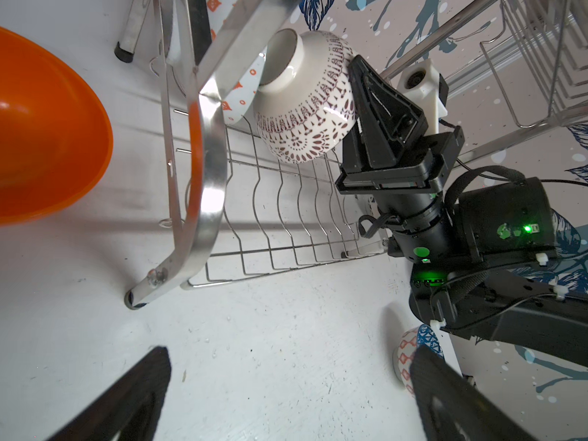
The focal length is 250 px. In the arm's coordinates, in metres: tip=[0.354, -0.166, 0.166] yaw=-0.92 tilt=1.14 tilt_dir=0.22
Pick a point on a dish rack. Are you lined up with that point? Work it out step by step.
Dish rack: pixel (244, 241)
Where the gripper would land if lowered straight down: (151, 361)
Error right in the picture: about 0.072 m
Error up in the picture: about 0.114 m
Picture right, in the arm's axes = (cos(yaw), sin(yaw)) = (cos(-0.92), sin(-0.92)) = (0.606, -0.796)
Picture up, in the arm's axes = (-sin(yaw), cos(yaw)) = (0.796, 0.606)
Move = error right * picture right + error up * picture up = 0.072 * (0.606, -0.796) + 0.114 * (0.796, 0.606) = (0.134, 0.012) m
Goal = tip + move = (0.354, -0.166) + (0.134, 0.012) = (0.488, -0.154) m
Length of the move = sqrt(0.134^2 + 0.012^2) = 0.135 m
Lined up (within 0.02 m)? 0.135 >= 0.02, so no
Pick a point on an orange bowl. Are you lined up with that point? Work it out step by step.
Orange bowl: pixel (24, 127)
Where the gripper would land if lowered straight down: (151, 361)
Error right in the picture: about -0.120 m
Error up in the picture: about 0.126 m
Picture right, in the arm's axes = (cos(yaw), sin(yaw)) = (cos(-0.92), sin(-0.92)) = (0.606, -0.796)
Picture up, in the arm's axes = (-sin(yaw), cos(yaw)) = (0.796, 0.606)
Move = error right * picture right + error up * picture up = -0.120 * (0.606, -0.796) + 0.126 * (0.796, 0.606) = (0.028, 0.172) m
Goal = tip + move = (0.354, -0.166) + (0.028, 0.172) = (0.382, 0.006) m
Length of the move = sqrt(0.028^2 + 0.172^2) = 0.174 m
Lined up (within 0.02 m)? 0.174 >= 0.02, so no
